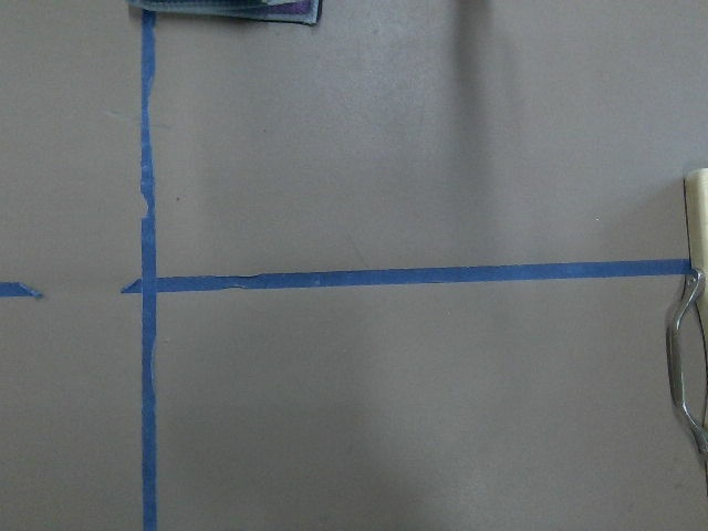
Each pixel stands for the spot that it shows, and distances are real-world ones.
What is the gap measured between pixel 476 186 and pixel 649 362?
0.519 ft

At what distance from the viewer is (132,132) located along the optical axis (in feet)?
1.149

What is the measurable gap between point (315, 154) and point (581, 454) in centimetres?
26.0

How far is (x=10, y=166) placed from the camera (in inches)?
13.89

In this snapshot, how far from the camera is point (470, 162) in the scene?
33.9 centimetres

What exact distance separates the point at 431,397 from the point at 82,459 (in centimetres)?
23.6

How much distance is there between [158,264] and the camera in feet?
1.131

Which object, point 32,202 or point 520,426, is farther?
point 32,202

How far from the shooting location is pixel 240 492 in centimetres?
33.5

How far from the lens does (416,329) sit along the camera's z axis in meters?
0.335

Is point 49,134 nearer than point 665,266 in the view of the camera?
No

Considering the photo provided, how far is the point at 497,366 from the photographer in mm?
332

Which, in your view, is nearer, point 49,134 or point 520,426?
point 520,426

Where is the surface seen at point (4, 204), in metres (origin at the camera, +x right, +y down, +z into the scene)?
(-0.242, -0.041, 0.352)

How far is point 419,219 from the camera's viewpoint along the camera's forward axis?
0.338 m

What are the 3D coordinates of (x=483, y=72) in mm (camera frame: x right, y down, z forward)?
(86, -128, 341)

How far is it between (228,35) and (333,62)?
0.075m

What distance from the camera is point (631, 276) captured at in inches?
13.01

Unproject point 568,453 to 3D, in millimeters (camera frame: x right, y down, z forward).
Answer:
(136, 121, 327)

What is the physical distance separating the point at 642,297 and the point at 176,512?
0.335m

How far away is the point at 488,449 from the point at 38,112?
1.248ft
